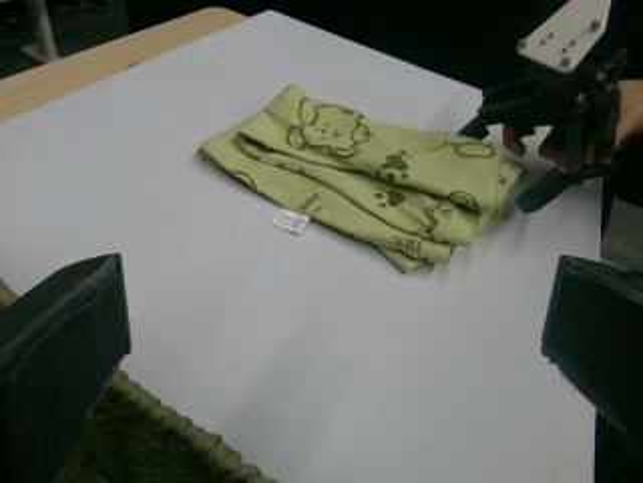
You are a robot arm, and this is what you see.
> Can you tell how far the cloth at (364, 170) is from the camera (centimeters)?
It's 38.4 centimeters away.
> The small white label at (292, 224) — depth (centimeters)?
The depth is 34.2 centimeters.
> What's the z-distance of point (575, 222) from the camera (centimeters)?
42.5 centimeters from the camera.
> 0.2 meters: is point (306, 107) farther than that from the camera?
yes
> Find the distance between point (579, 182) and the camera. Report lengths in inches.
Roughly 14.2 inches from the viewpoint.
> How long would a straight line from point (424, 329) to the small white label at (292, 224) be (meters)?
Somewhere around 0.125 meters.
